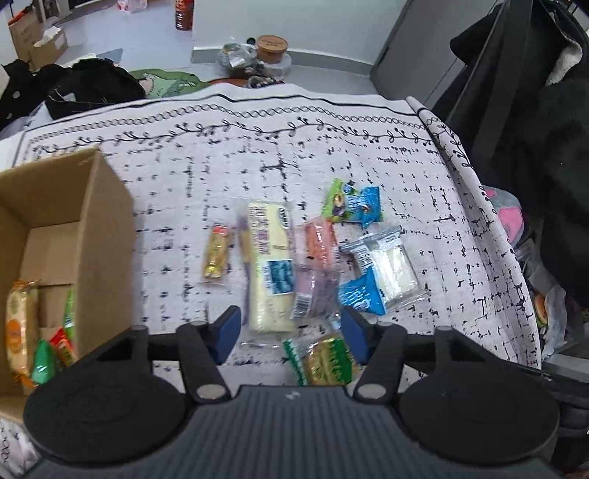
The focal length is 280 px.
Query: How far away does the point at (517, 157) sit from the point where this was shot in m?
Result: 0.28m
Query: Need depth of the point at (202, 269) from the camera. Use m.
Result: 0.24m
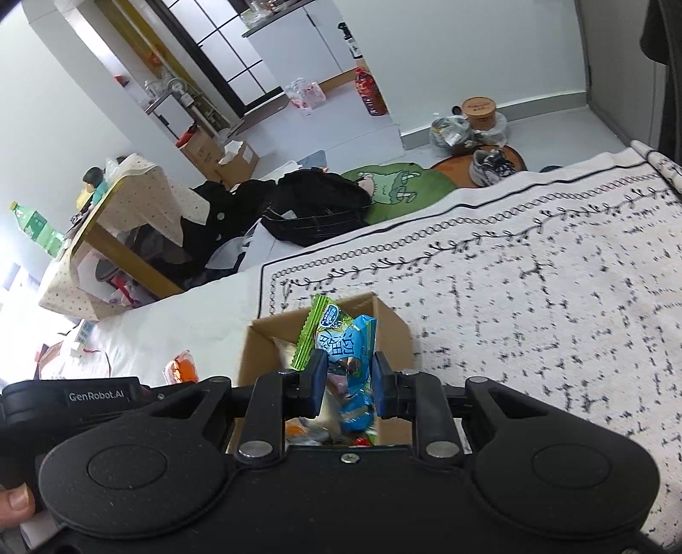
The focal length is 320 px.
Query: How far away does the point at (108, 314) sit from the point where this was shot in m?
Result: 0.79m
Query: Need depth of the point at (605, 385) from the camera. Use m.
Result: 0.22m
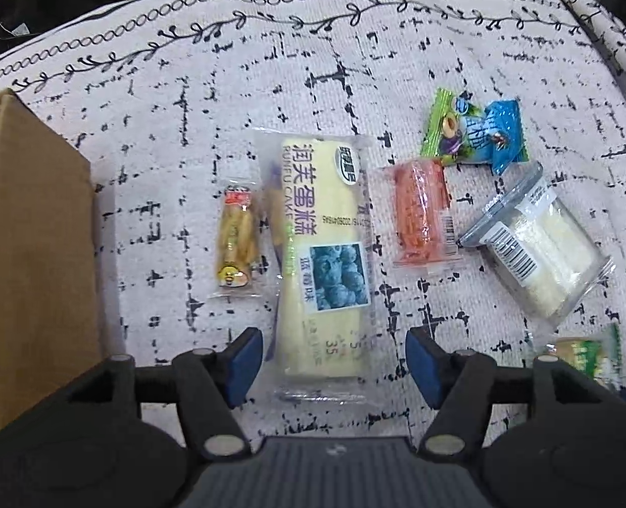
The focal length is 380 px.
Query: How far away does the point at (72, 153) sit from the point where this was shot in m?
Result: 0.16m
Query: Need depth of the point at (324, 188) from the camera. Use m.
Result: 0.17m
